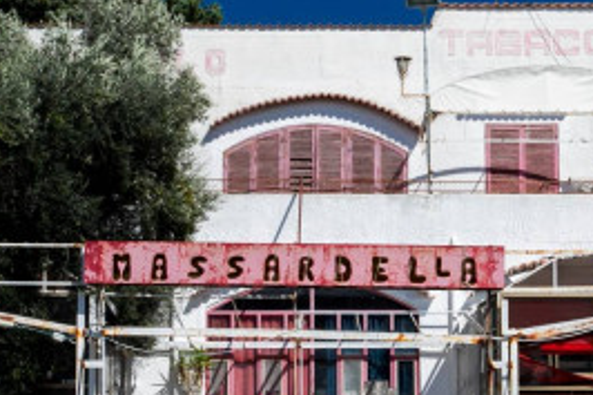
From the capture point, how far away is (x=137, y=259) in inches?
715

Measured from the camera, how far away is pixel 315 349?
72.8ft

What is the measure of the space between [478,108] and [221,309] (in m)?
5.65

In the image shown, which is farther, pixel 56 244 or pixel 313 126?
pixel 313 126

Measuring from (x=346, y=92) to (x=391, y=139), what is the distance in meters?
1.16

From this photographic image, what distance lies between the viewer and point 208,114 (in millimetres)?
24171

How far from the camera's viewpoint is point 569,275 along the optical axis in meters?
22.1

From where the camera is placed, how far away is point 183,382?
2185 cm

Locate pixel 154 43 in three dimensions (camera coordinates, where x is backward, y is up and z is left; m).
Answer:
(-23.96, 2.61, 2.41)

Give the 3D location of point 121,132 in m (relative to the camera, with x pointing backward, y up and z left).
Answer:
(-21.37, 0.98, 2.66)

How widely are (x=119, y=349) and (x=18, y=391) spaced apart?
2393mm

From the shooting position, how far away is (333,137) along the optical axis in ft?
79.7

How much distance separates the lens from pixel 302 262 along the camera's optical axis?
18.5m

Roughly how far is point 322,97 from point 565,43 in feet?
14.9

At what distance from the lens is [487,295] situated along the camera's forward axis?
21.0 meters

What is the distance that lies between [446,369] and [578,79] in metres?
5.65

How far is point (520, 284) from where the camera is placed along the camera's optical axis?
2193 centimetres

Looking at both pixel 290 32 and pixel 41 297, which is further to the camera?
pixel 290 32

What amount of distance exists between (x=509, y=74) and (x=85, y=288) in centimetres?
908

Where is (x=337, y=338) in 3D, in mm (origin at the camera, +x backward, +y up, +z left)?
(-18953, -1916, -563)

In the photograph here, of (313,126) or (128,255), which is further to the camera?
(313,126)
